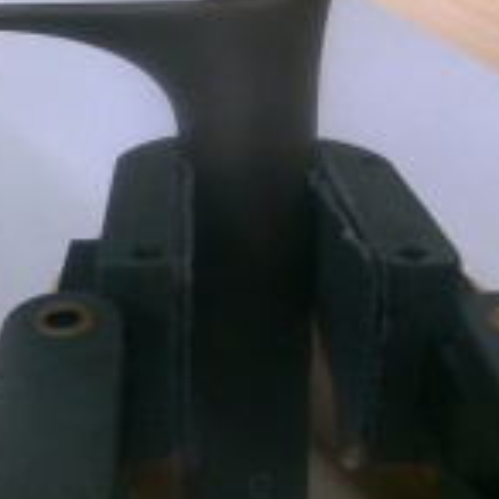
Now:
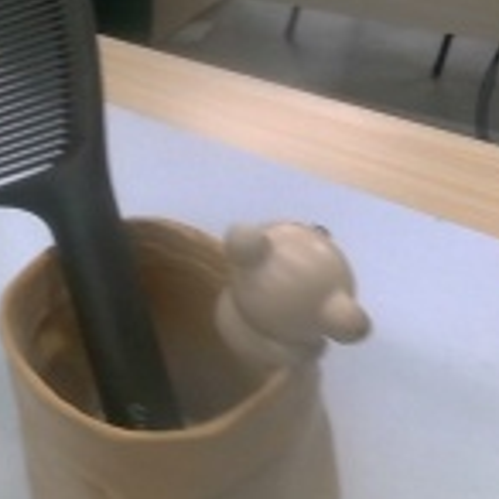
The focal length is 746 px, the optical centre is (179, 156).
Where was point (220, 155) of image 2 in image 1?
[404, 41]
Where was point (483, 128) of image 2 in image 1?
out of view
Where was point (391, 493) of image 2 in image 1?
out of view
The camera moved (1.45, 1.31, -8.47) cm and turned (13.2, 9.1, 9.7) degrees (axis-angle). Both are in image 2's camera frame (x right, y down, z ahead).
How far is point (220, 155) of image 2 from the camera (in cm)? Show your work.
In image 1: (404, 41)
Lens distortion: small
Corrected for the turn = (404, 41) rotated by (-13.2, -9.1, -9.7) degrees = (271, 190)
Disparity in x = 271 - 220 = 51 px
Pixels from centre = 271 - 179 = 92 px
Depth = (focal length · move right - pixels from centre · move ahead) / disparity = (746 · 1.45 - 92 · (-8.47)) / 51 = (1081.7 - (-779.24)) / 51 = 1860.94 / 51 = 36.5 cm
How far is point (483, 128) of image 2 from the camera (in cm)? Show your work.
In image 1: out of view, so can't triangulate
Estimated depth ≈ 156.8 cm
